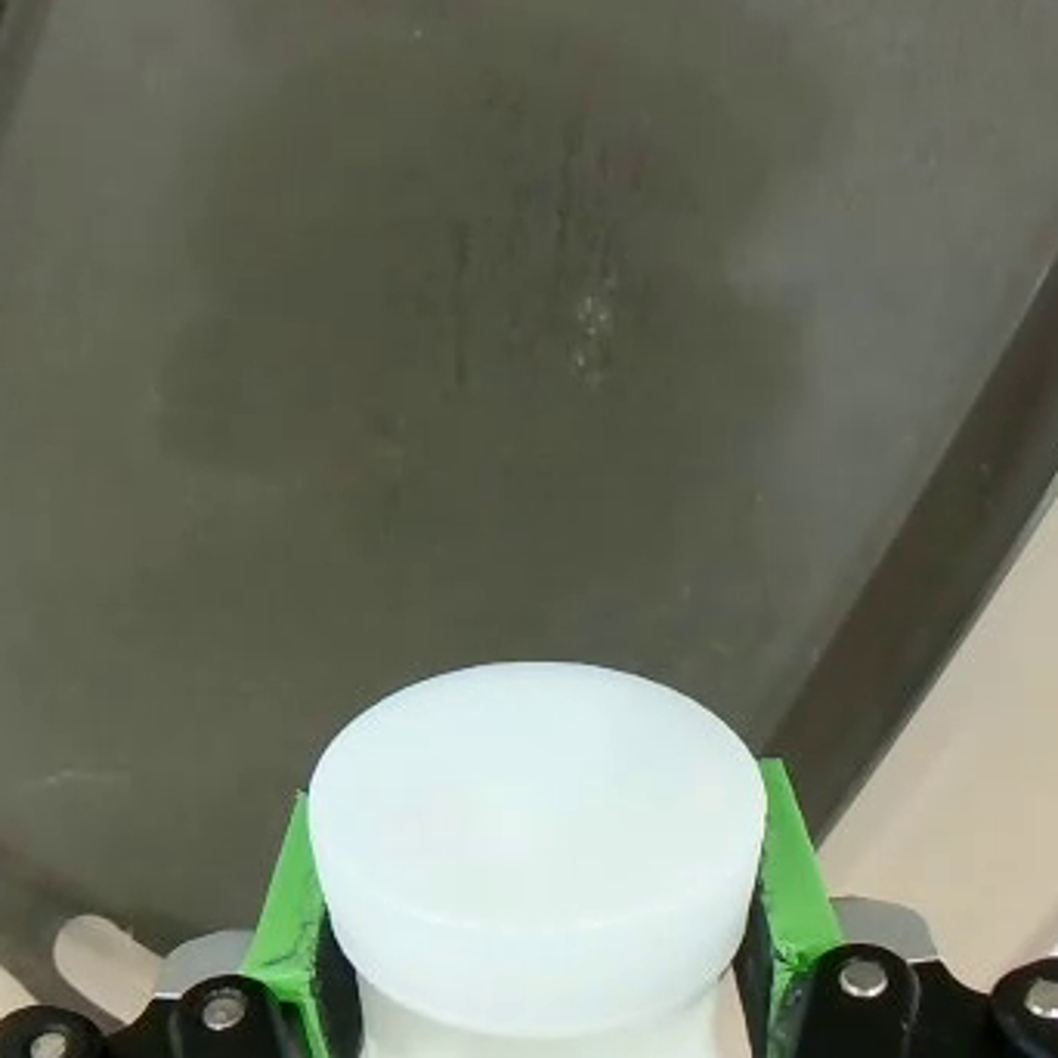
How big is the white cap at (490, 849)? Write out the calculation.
Actual size ≈ 4.8 cm
Edge pixels: (313, 849), (759, 849)
Size in pixels = 759 - 313 = 446 px
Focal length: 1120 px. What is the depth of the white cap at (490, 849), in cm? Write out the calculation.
Depth = focal length × actual size / size in pixels = 1120 × 4.8 / 446 = 12.1 cm
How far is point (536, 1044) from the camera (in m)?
0.113
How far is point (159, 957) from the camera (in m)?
0.338
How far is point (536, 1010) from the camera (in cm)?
10.9
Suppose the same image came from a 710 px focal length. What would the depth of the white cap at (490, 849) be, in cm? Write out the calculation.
Depth = focal length × actual size / size in pixels = 710 × 4.8 / 446 = 7.6 cm
